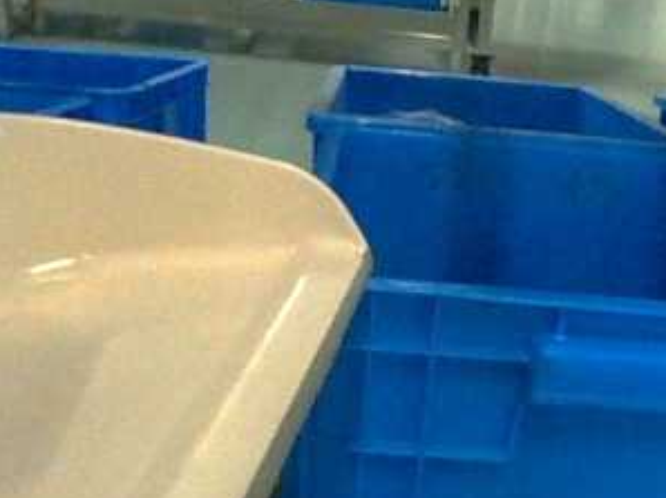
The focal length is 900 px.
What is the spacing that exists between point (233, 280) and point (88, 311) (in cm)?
5.1

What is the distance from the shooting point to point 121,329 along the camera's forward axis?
11.99 inches

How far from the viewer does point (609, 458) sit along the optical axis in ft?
1.291

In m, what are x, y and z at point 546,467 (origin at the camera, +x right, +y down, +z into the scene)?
(0.098, 0.101, 0.397)

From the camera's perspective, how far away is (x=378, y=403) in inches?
15.49

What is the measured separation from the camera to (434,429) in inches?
15.56

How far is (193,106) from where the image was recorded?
1094 millimetres

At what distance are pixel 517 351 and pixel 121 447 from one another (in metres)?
0.188

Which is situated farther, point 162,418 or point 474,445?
point 474,445

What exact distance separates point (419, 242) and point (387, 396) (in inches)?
16.17

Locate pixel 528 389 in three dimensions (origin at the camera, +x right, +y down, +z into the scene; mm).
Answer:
(86, 62, 384)

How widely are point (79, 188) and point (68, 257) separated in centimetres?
2.5

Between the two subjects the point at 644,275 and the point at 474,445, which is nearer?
the point at 474,445

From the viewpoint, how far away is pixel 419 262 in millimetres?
797

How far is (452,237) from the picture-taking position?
791mm

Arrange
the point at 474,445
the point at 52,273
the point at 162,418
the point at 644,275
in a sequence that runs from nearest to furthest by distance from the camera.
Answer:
the point at 162,418 → the point at 52,273 → the point at 474,445 → the point at 644,275

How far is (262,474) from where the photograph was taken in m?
0.236

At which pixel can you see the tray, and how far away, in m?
(124, 329), 0.305 m
